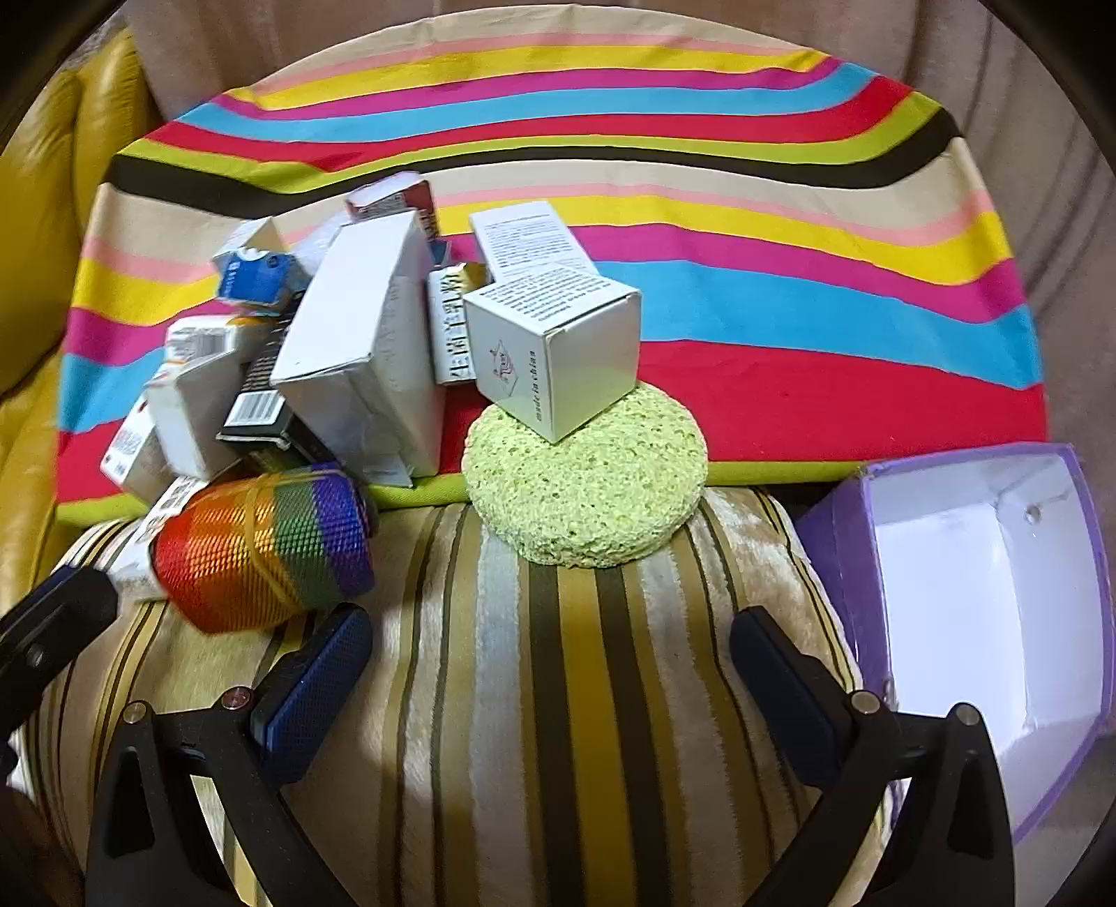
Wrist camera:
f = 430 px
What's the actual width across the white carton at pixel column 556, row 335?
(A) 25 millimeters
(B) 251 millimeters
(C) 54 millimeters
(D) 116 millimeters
(C)
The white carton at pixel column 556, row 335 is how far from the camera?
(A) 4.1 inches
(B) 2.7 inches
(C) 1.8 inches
(A)
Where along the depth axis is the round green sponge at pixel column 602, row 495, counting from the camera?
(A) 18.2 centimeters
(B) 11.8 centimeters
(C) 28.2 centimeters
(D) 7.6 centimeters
(B)
